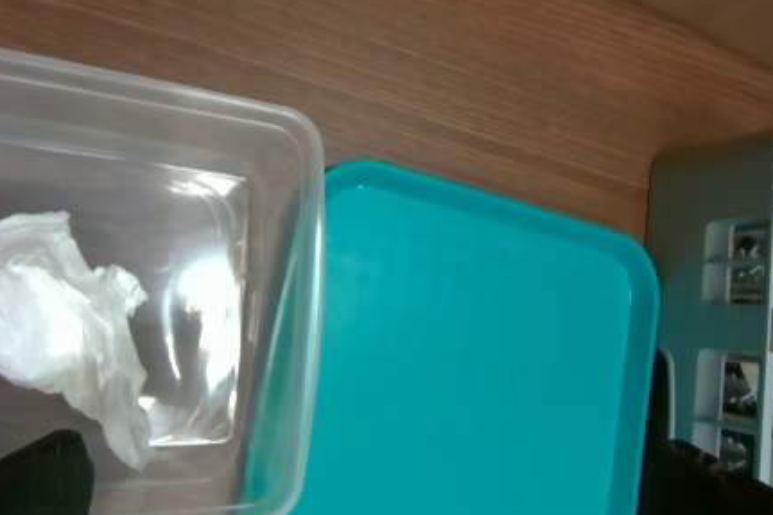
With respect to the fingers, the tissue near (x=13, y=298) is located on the left.
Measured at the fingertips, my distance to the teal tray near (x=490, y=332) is 33 cm.
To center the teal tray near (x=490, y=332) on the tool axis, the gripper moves 8 cm right and 16 cm down.
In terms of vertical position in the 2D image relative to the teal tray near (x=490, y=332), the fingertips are further down.
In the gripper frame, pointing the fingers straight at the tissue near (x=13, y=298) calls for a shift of 16 cm left and 6 cm down.
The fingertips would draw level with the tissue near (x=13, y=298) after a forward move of 15 cm.
